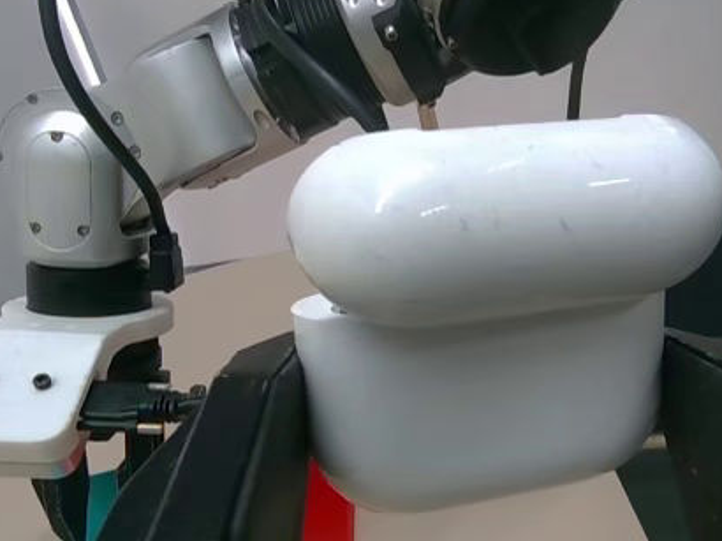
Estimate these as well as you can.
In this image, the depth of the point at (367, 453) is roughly 86 millimetres.
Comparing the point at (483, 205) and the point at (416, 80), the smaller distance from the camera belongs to the point at (483, 205).
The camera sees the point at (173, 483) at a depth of 65 millimetres.
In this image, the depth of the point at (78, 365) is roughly 238 millimetres.
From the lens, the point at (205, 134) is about 272 millimetres away.
